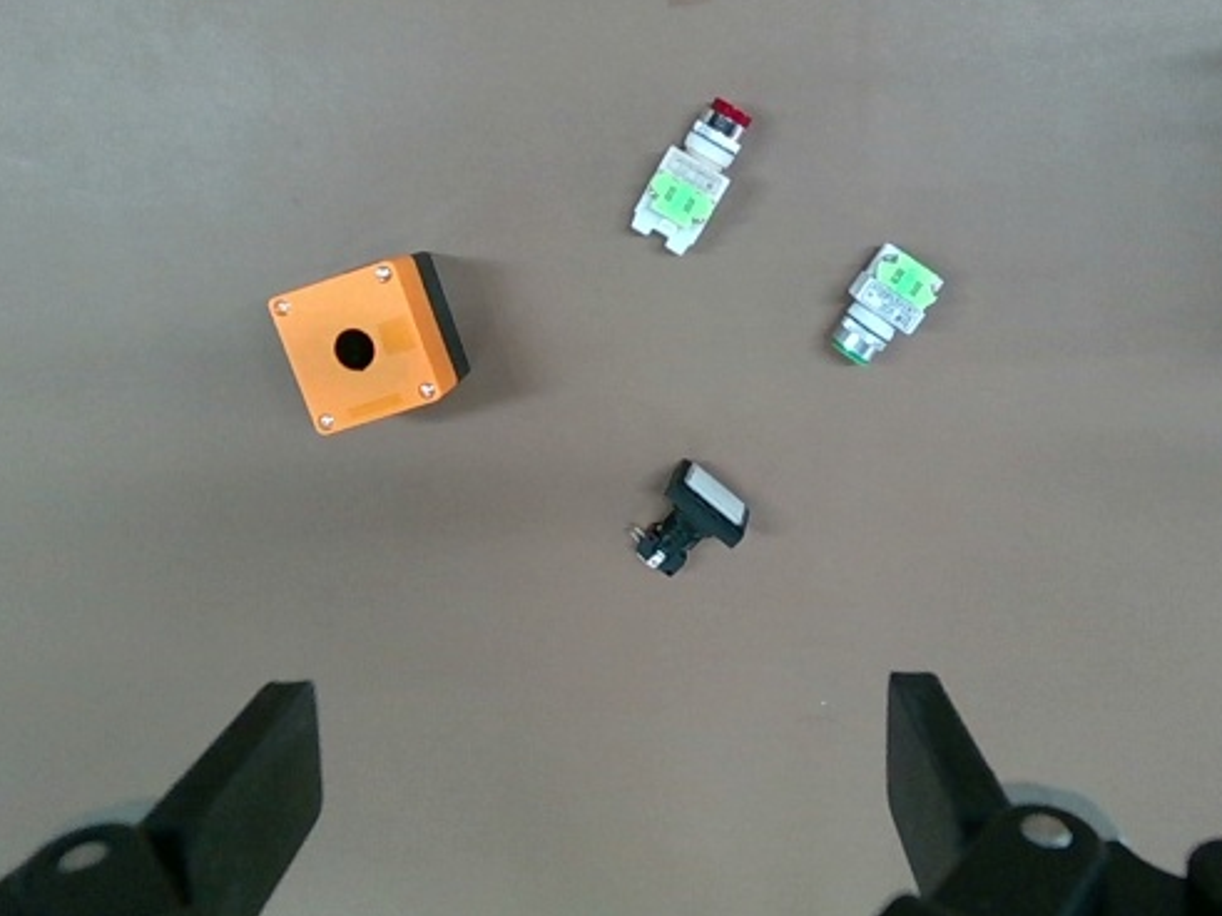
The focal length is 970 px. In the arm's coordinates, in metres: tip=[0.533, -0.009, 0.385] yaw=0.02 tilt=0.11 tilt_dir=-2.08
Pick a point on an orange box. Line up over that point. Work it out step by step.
Orange box: pixel (372, 337)
Spot straight below the gripper: (691, 316)
Error right in the picture ≈ -0.160 m
Error up in the picture ≈ 0.002 m
Picture right, in the arm's axes = (cos(yaw), sin(yaw)) = (cos(0.02), sin(0.02)) = (1.000, 0.020)
Picture up, in the arm's axes = (-sin(yaw), cos(yaw)) = (-0.020, 1.000)
Move = error right * picture right + error up * picture up = -0.160 * (1.000, 0.020) + 0.002 * (-0.020, 1.000) = (-0.160, -0.001) m
Target = tip + move = (0.533, -0.009) + (-0.160, -0.001) = (0.373, -0.010) m
Distance to move = sqrt((-0.160)^2 + (-0.001)^2) = 0.160 m
Lined up before moving (within 0.02 m)? 0.160 >= 0.02, so no
